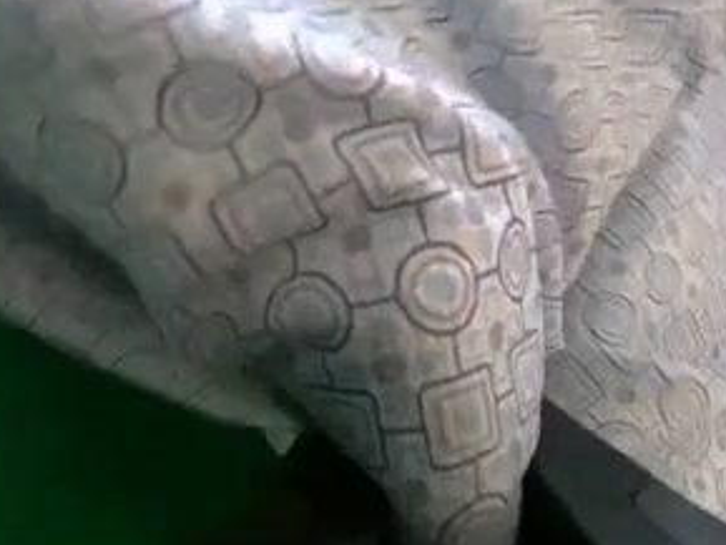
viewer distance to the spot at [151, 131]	7.8 centimeters
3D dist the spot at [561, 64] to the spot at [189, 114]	6.1 centimeters
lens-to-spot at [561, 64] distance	11.6 centimeters
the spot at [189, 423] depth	11.3 centimeters
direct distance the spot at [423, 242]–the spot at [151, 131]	2.8 centimeters
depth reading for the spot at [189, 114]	7.7 centimeters
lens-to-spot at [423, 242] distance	7.5 centimeters
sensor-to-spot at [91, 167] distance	7.9 centimeters
